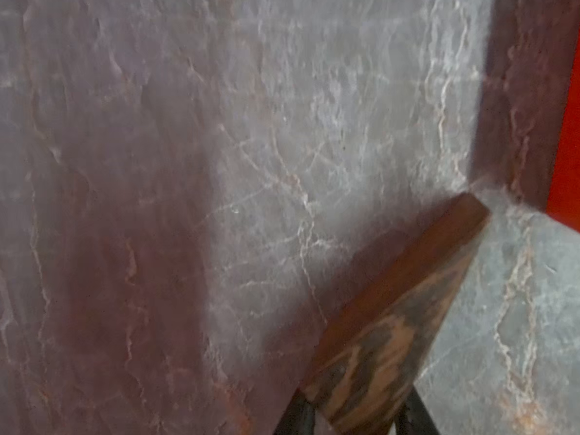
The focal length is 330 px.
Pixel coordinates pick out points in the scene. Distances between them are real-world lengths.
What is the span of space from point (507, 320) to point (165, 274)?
0.113 m

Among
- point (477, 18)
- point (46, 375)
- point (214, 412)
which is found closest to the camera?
point (477, 18)

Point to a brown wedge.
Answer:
(396, 325)

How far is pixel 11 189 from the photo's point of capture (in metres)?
0.143

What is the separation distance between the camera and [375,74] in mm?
87

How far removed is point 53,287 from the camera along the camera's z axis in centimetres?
14.6

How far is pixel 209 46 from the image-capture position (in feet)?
0.340

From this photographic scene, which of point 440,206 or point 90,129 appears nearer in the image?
point 440,206

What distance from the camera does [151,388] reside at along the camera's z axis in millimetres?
140

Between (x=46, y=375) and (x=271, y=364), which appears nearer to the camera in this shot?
(x=271, y=364)

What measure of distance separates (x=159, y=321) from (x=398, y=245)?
0.298ft

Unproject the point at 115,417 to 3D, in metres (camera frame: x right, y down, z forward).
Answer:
(-0.068, 0.075, 0.150)

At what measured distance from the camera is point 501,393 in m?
0.091

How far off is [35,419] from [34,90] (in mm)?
128

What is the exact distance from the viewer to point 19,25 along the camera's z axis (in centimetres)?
12.6

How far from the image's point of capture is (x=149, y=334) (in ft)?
0.441

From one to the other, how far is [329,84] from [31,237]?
0.125m

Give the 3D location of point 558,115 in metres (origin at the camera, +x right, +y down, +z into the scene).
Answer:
(0.068, -0.024, 0.072)
